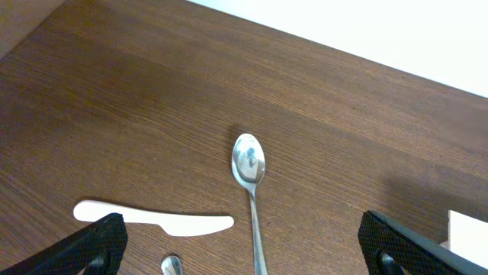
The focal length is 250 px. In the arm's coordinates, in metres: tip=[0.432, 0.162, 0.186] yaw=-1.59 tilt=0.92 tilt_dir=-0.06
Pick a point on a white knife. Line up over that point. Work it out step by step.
White knife: at (181, 225)
Where the gripper would land: (233, 249)
Gap right in the picture ≈ -0.058 m
Gap up in the picture ≈ 0.024 m
Picture right, in the arm's axes = (cos(yaw), sin(yaw)) = (cos(-1.59), sin(-1.59)) = (-0.019, -1.000)
Picture up, in the arm's axes = (-sin(yaw), cos(yaw)) = (1.000, -0.019)
Move = gap right · picture right + gap up · picture up = -0.058 · (-0.019, -1.000) + 0.024 · (1.000, -0.019) = (0.025, 0.058) m
New position = tip + move = (0.432, 0.162) + (0.025, 0.058) = (0.457, 0.220) m
Distance to move = √(0.025² + 0.058²) = 0.063 m
Lined up before moving (within 0.02 m)? 0.063 ≥ 0.02, so no
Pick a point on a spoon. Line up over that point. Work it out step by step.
Spoon: at (248, 155)
Where the gripper would land: (233, 249)
Gap right in the picture ≈ 0.014 m
Gap up in the picture ≈ 0.102 m
Picture right, in the arm's axes = (cos(yaw), sin(yaw)) = (cos(-1.59), sin(-1.59)) = (-0.019, -1.000)
Picture up, in the arm's axes = (-sin(yaw), cos(yaw)) = (1.000, -0.019)
Move = gap right · picture right + gap up · picture up = 0.014 · (-0.019, -1.000) + 0.102 · (1.000, -0.019) = (0.102, -0.016) m
New position = tip + move = (0.432, 0.162) + (0.102, -0.016) = (0.534, 0.146) m
Distance to move = √(0.102² + (-0.016)²) = 0.103 m
Lined up before moving (within 0.02 m)? 0.103 ≥ 0.02, so no
